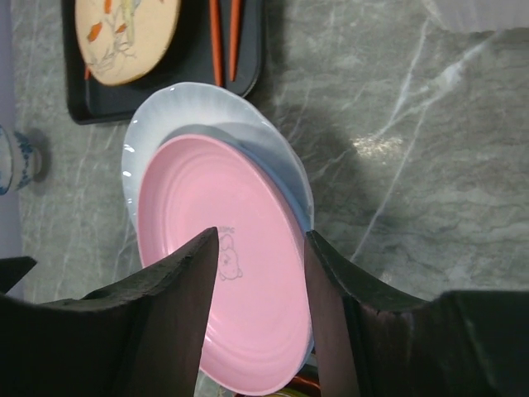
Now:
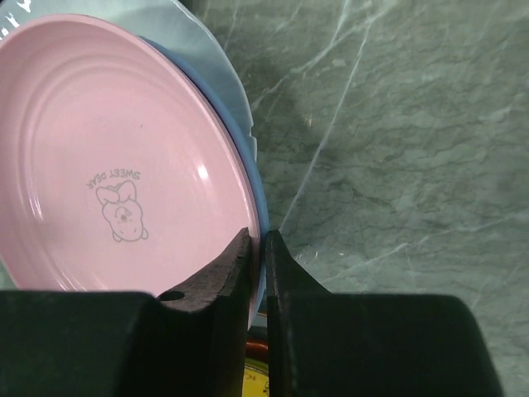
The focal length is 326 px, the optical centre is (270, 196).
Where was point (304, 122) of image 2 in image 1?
[363, 190]
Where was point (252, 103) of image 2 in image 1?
[319, 171]
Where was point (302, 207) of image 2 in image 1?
[359, 264]
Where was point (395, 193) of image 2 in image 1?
[448, 263]
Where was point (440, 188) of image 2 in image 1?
[496, 263]
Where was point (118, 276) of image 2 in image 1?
hidden
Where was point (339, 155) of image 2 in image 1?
[394, 222]
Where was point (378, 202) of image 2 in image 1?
[431, 269]
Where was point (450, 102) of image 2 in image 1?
[506, 182]
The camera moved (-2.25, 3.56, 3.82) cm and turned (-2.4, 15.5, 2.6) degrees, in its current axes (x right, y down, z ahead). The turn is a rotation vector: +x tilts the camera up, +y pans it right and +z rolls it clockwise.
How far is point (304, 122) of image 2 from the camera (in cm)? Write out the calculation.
Match in image 1: (363, 190)
Lens distortion: small
Corrected for the turn = (363, 190) rotated by (2.4, -15.5, -2.6) degrees = (272, 175)
Shift in y = 175 - 122 = 53 px
Pixels from centre = 175 - 196 = -21 px
Depth = (focal length * move down - pixels from centre * move ahead) / shift = (326 * 3.56 - (-21) * 3.82) / 53 = (1160.56 - (-80.22)) / 53 = 1240.78 / 53 = 23.4 cm
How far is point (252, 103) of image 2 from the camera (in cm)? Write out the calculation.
Match in image 1: (319, 171)
Lens distortion: small
Corrected for the turn = (319, 171) rotated by (2.4, -15.5, -2.6) degrees = (229, 157)
Shift in y = 157 - 103 = 54 px
Pixels from centre = 157 - 196 = -39 px
Depth = (focal length * move down - pixels from centre * move ahead) / shift = (326 * 3.56 - (-39) * 3.82) / 54 = (1160.56 - (-148.98)) / 54 = 1309.54 / 54 = 24.3 cm
